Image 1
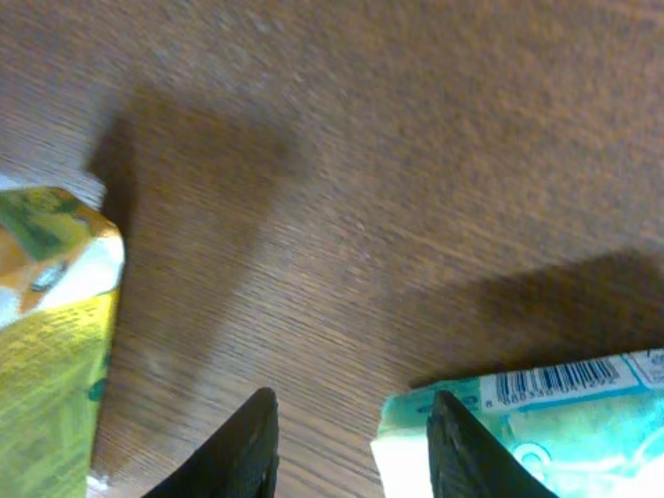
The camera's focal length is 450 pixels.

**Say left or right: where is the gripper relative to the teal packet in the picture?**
left

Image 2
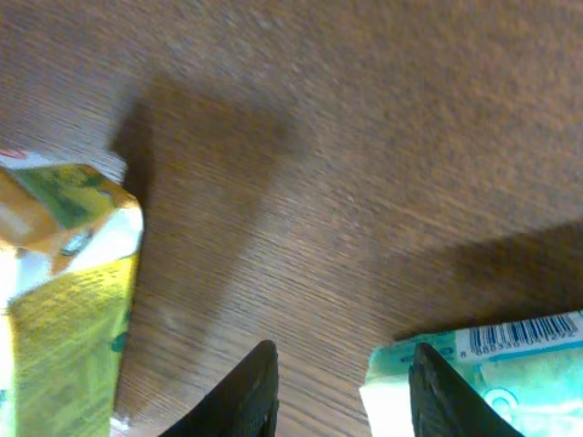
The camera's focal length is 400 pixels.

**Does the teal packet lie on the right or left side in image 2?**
right

